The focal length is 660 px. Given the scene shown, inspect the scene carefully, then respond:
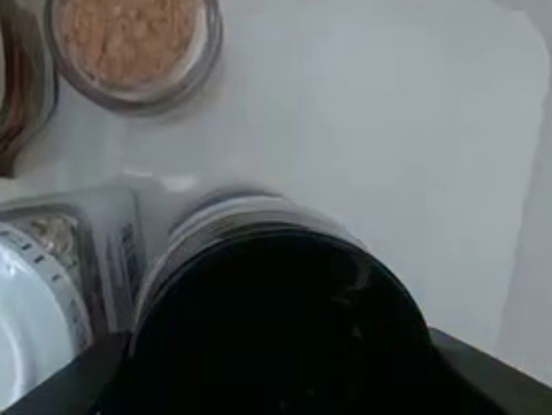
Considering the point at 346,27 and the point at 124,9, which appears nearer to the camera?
the point at 124,9

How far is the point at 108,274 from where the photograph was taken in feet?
0.42

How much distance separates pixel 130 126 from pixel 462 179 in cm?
10.2

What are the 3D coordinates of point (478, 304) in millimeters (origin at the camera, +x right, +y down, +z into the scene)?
(62, 31, 211)

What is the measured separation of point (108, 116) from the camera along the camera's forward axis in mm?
197

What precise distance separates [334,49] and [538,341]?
104 millimetres

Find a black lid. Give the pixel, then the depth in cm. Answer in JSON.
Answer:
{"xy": [280, 375], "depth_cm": 8.9}

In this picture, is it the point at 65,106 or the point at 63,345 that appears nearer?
the point at 63,345

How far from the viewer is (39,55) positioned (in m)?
0.17

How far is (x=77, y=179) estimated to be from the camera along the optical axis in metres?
0.20

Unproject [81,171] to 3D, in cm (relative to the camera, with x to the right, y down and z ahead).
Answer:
(-6.0, -1.1, 19.7)

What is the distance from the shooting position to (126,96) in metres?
0.14

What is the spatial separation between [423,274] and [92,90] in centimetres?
11.9

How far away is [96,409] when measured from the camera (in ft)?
0.24

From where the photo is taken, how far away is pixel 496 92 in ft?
0.68

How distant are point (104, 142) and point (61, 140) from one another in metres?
0.01

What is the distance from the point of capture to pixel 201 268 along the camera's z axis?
88mm

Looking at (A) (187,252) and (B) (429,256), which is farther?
(B) (429,256)
